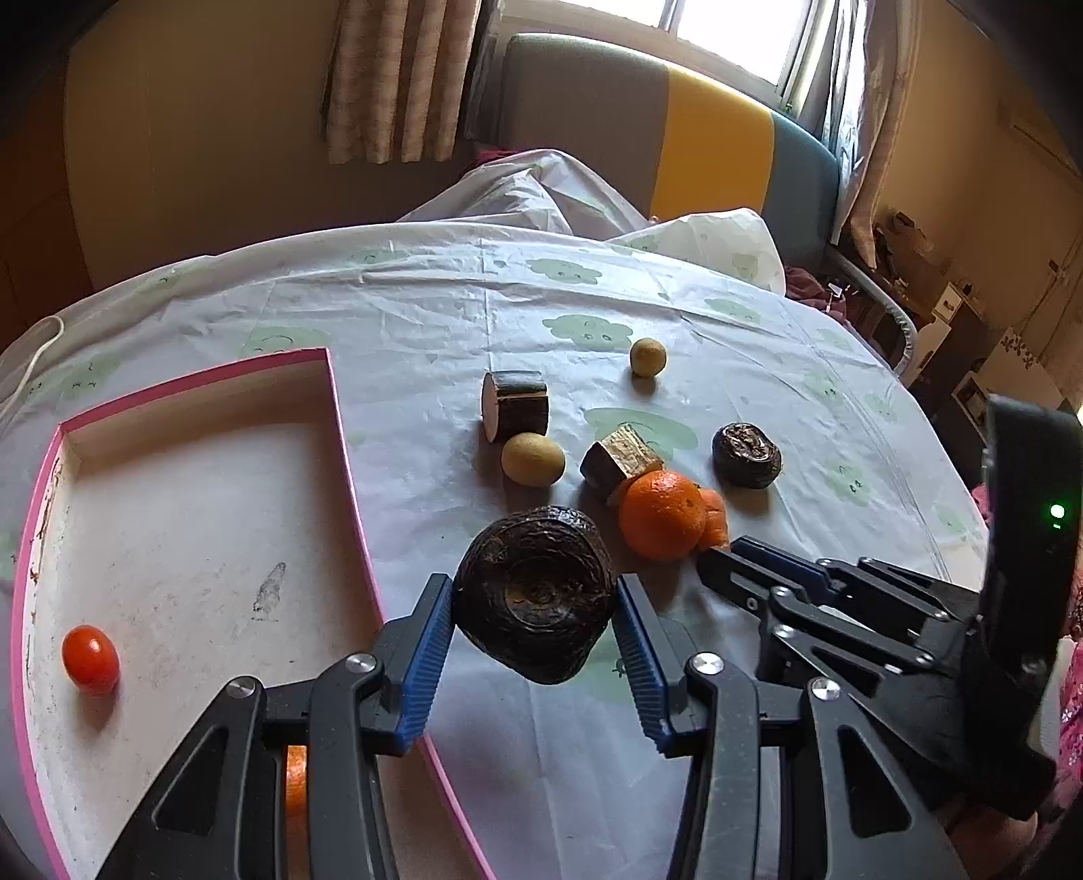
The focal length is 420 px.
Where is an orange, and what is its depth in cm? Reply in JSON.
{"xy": [663, 512], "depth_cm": 16.1}
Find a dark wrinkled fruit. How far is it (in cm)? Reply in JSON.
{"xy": [535, 581], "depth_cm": 11.1}
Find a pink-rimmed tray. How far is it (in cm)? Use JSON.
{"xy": [193, 520], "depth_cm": 14.2}
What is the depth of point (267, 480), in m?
0.17
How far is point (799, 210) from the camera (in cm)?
91.1
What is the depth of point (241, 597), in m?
0.13
